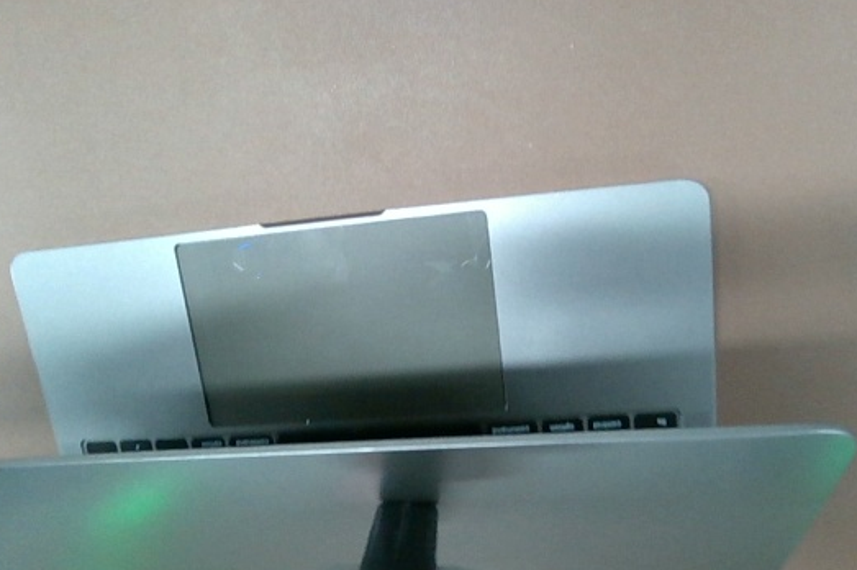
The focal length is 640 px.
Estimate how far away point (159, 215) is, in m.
0.277
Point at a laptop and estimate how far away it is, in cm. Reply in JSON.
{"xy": [554, 310], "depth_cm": 25.5}
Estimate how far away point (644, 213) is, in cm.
24.3
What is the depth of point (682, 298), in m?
0.248
